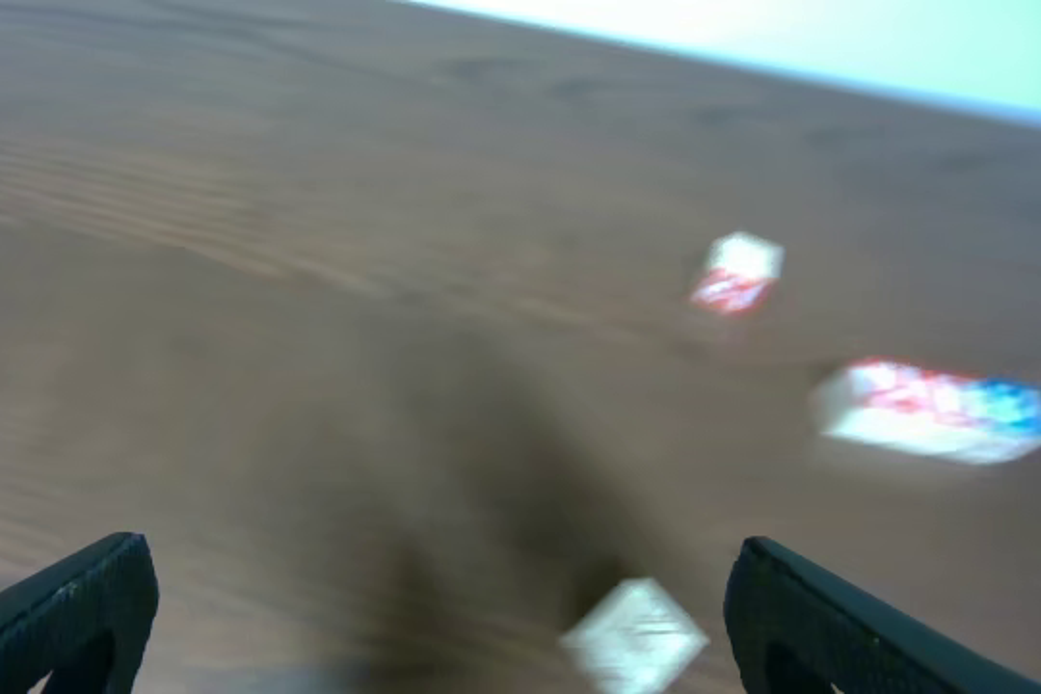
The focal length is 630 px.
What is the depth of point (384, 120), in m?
0.447
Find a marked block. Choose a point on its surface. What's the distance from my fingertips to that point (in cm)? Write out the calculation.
Where the fingertips would meet: at (430, 569), depth: about 9.5 cm
Marked block: at (905, 407), depth: about 30.9 cm
Forward = object depth - fingertip depth = 30.9 - 9.5 = 21.4 cm
Right of the fingertips: about 23.4 cm
Down from the fingertips: about -0.4 cm
Straight-line distance = sqrt(forward^2 + right^2 + down^2) = sqrt(21.4^2 + 23.4^2 + (-0.4)^2) = 31.7 cm
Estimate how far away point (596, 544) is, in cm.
27.9
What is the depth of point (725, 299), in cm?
37.0
